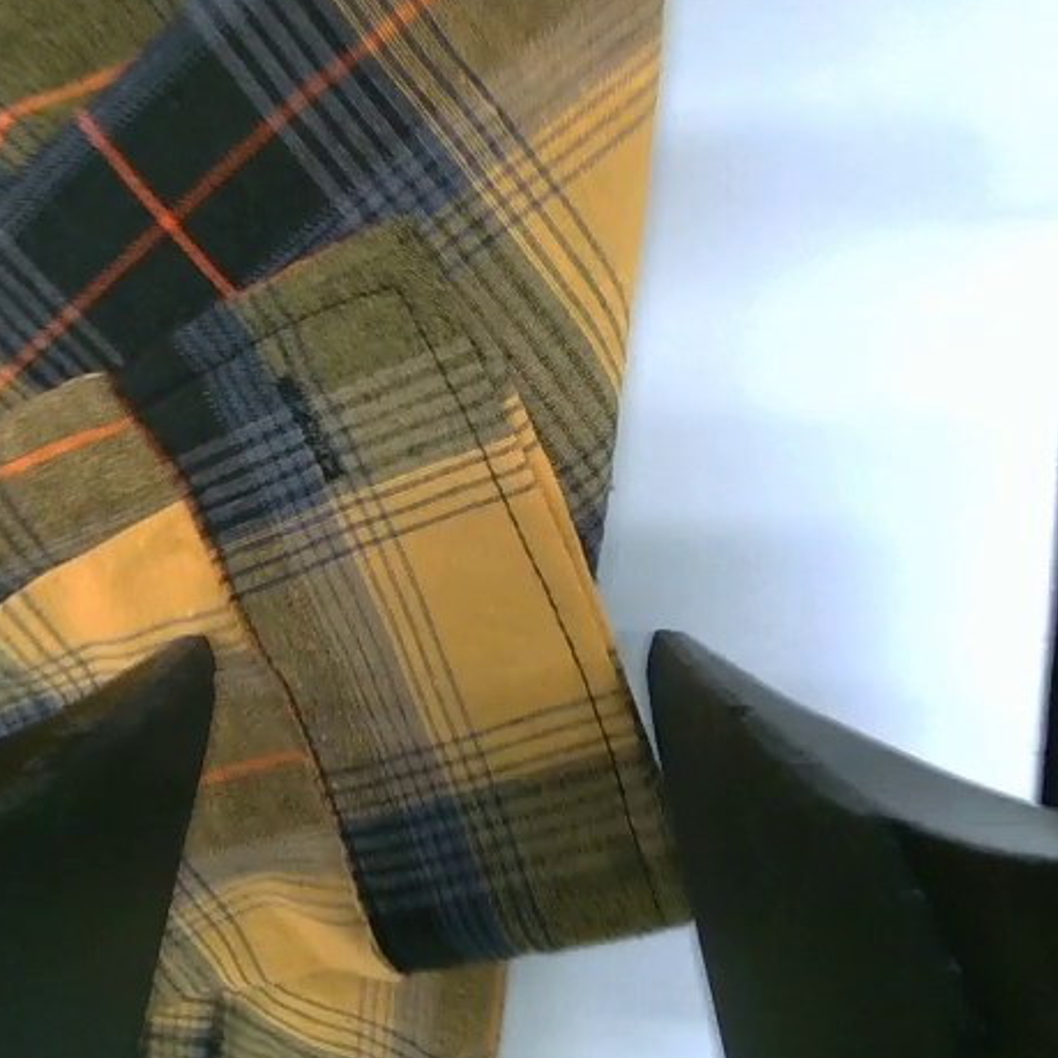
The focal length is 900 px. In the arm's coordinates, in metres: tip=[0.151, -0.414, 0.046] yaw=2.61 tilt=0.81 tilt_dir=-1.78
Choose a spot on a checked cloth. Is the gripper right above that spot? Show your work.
Checked cloth: pixel (137, 319)
Going straight down, the gripper lands at: (433, 637)
Error right in the picture: about -0.054 m
Error up in the picture: about 0.054 m
Picture right, in the arm's axes = (cos(yaw), sin(yaw)) = (cos(2.61), sin(2.61)) = (-0.862, 0.507)
Picture up, in the arm's axes = (-sin(yaw), cos(yaw)) = (-0.507, -0.862)
Move = error right * picture right + error up * picture up = -0.054 * (-0.862, 0.507) + 0.054 * (-0.507, -0.862) = (0.019, -0.074) m
New position = tip + move = (0.151, -0.414) + (0.019, -0.074) = (0.170, -0.488) m
Length of the move = sqrt(0.019^2 + (-0.074)^2) = 0.076 m
Lined up (within 0.02 m)? 0.076 >= 0.02, so no
